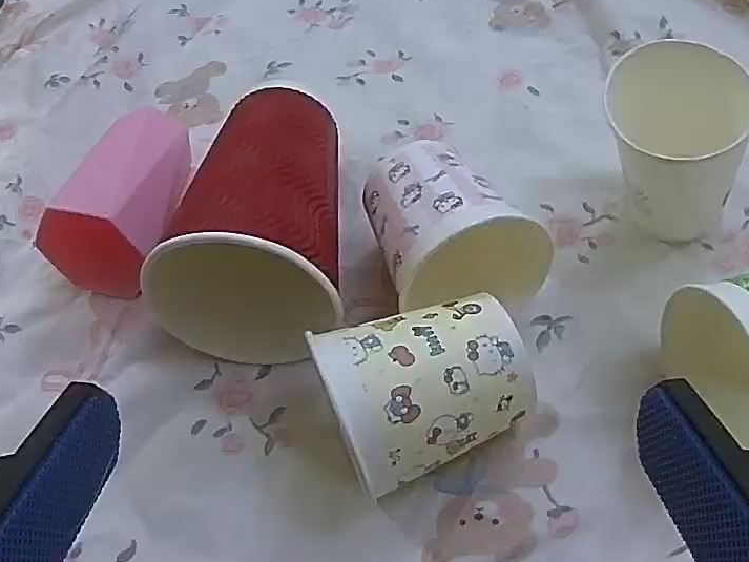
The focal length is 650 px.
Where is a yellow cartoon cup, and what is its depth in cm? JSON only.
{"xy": [427, 395], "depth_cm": 21.2}
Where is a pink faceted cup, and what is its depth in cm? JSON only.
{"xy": [111, 206], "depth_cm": 29.3}
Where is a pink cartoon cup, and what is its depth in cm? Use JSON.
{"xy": [453, 222], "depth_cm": 24.8}
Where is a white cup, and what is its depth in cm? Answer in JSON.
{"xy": [684, 138], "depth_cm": 28.2}
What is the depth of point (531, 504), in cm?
22.7
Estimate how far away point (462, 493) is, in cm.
23.5
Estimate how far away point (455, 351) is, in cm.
22.0
